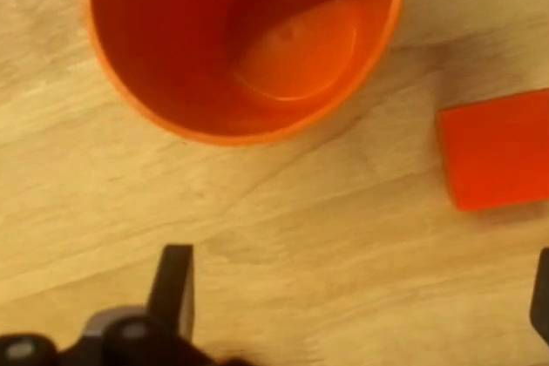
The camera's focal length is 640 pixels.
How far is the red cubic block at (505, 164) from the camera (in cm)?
19.3
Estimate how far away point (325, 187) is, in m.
0.233
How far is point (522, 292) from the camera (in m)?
0.221
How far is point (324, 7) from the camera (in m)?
0.223
